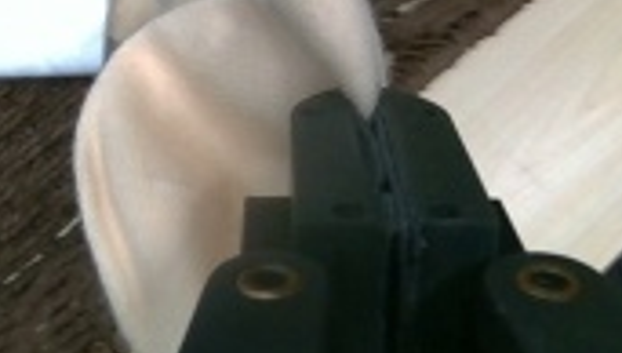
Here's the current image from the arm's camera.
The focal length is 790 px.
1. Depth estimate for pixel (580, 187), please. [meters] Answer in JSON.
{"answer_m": 0.38}
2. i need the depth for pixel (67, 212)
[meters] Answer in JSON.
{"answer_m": 0.31}
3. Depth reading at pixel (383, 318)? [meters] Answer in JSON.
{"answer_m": 0.08}
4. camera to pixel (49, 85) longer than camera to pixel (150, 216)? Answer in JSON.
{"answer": true}
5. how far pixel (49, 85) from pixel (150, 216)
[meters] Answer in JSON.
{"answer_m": 0.18}
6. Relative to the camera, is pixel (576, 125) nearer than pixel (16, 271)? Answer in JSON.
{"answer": false}
